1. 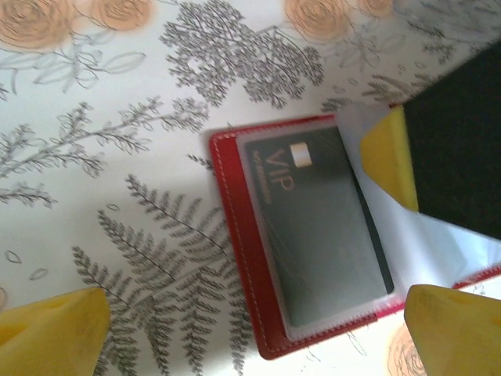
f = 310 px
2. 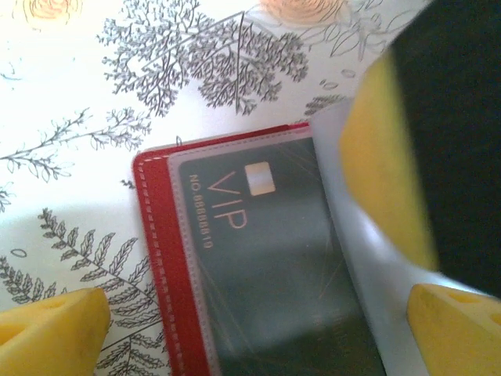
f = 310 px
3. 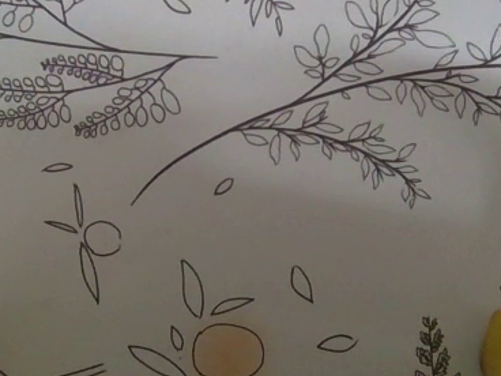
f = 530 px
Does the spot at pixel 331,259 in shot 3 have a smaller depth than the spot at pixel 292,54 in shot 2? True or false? True
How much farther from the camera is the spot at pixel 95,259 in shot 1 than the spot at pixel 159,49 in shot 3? 0.037 m
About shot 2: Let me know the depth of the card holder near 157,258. Around 0.103 m
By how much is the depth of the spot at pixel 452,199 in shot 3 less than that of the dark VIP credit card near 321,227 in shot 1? 0.047 m
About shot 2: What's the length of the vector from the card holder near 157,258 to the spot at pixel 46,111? Around 0.070 m
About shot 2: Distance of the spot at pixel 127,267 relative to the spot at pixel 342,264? Around 0.074 m
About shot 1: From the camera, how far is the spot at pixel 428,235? Around 0.151 m
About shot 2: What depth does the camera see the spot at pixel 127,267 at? Around 0.103 m
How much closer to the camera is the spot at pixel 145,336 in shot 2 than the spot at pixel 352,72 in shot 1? 0.071 m
